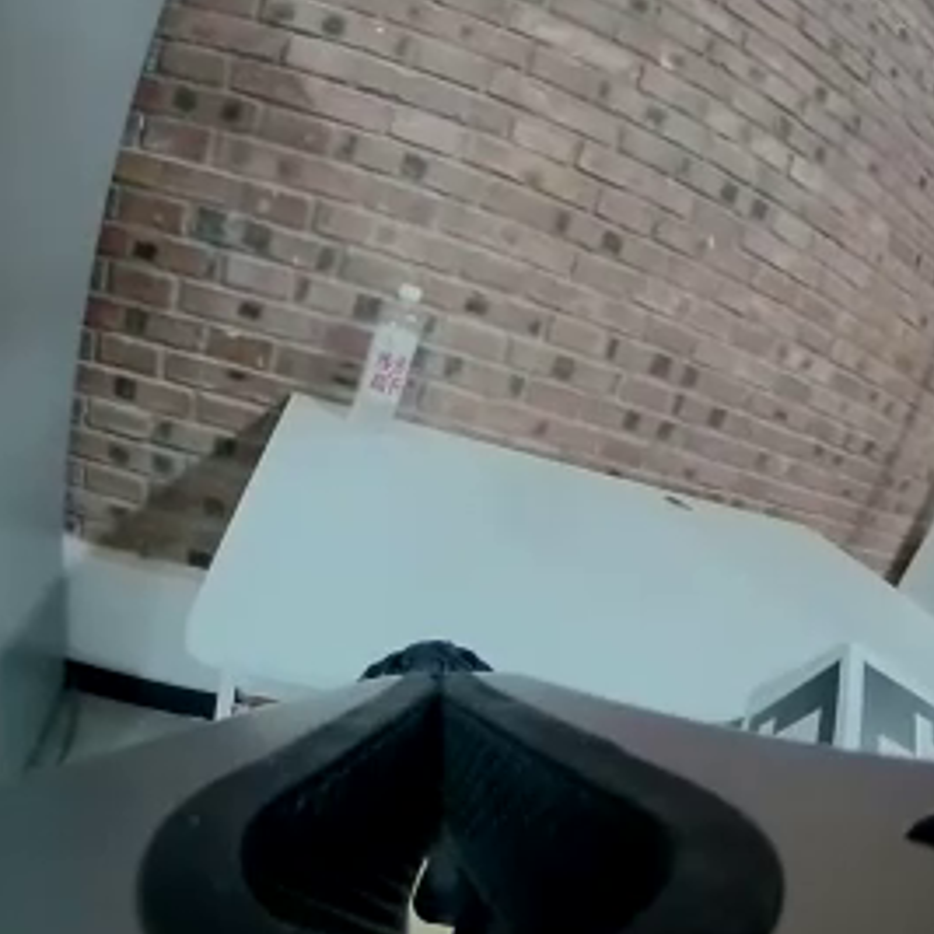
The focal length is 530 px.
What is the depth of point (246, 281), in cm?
78.1
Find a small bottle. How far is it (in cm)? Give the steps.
Position in the image: (397, 341)
Edges: (374, 419), (413, 288)
Size in pixels = sqrt((413 - 374)^2 + (419 - 288)^2) = 137 px
Real size: about 19.7 cm
Distance from the camera = focal length * real size / size in pixels = 530 * 19.7 / 137 = 76.2 cm
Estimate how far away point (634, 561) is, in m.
0.64
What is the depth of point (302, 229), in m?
0.77
